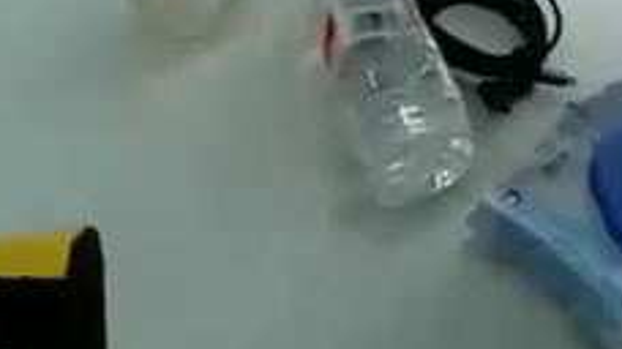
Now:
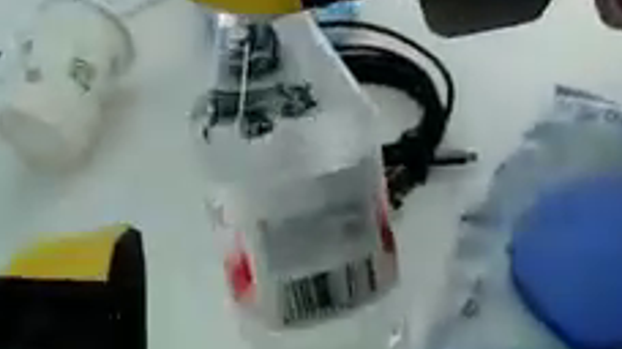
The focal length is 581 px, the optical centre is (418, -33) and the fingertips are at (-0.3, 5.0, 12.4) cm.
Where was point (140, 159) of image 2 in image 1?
[266, 38]
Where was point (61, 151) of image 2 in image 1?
[197, 16]
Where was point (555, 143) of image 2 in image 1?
out of view
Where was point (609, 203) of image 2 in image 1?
out of view
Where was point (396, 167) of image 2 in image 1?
[507, 77]
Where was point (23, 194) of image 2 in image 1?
[145, 54]
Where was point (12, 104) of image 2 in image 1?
out of view
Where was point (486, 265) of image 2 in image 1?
[571, 145]
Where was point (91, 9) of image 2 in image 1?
out of view
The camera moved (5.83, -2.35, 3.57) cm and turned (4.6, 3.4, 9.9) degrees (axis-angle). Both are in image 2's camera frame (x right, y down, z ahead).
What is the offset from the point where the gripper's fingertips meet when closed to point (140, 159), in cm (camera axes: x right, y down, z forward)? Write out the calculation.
Match in image 1: (266, 38)
Lens distortion: too large to triangulate
Depth ≈ 28.9 cm
Right of the camera ≈ -15.7 cm
Down from the camera ≈ 10.9 cm
Offset = (right, down, depth) - fingertips = (-15.7, 10.9, 28.9) - (-0.3, 5.0, 12.4) = (-15.4, 5.9, 16.5) cm
Between the fingers? no
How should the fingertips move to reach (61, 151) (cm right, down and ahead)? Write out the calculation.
Match in image 1: (197, 16)
Lens distortion: too large to triangulate
Depth ≈ 26.5 cm
Right of the camera ≈ -19.7 cm
Down from the camera ≈ 10.1 cm
Offset = (right, down, depth) - fingertips = (-19.7, 10.1, 26.5) - (-0.3, 5.0, 12.4) = (-19.4, 5.1, 14.1) cm
Between the fingers? no
